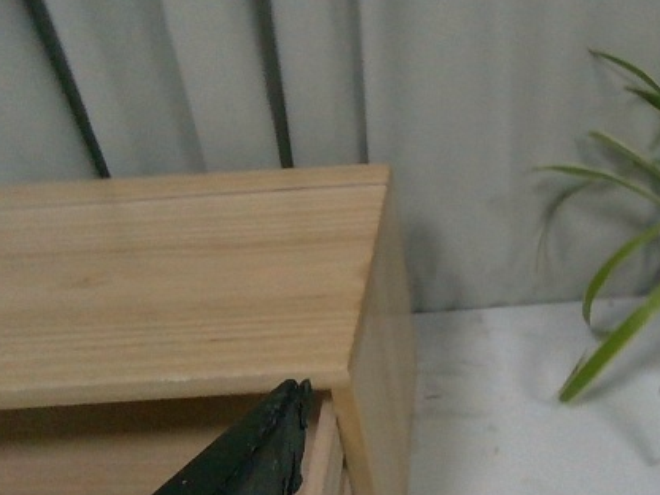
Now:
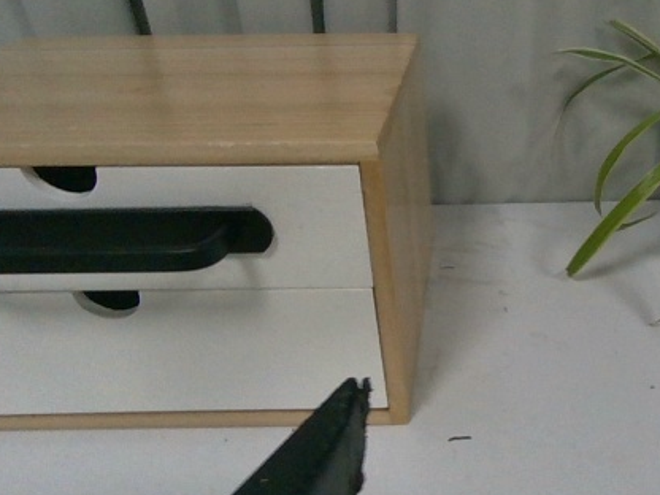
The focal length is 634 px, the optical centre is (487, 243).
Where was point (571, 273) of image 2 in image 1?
[564, 400]
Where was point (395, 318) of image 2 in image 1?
out of view
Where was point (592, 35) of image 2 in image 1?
[572, 146]
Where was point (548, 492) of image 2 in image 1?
out of view
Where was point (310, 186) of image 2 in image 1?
hidden
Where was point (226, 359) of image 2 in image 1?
out of view
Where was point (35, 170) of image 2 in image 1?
out of view
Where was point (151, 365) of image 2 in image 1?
out of view
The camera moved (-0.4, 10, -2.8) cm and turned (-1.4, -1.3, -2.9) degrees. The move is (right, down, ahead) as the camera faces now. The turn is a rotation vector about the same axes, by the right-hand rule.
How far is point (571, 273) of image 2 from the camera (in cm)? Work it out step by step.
Match in image 1: (564, 400)
Lens distortion: small
Without the rotation = (564, 400) rotated by (1.4, 1.3, 2.9) degrees = (571, 388)
Parallax in y = 388 - 273 = 115 px
Pixels from centre = 388 - 243 = 145 px
Depth = (focal length · move down - pixels from centre · move ahead) / parallax = (634 · 10 - 145 · (-2.8)) / 115 = (6340 - (-406)) / 115 = 6746 / 115 = 58.7 cm
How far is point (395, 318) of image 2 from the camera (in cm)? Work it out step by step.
Match in image 1: out of view, so can't triangulate
Depth ≈ 38.4 cm
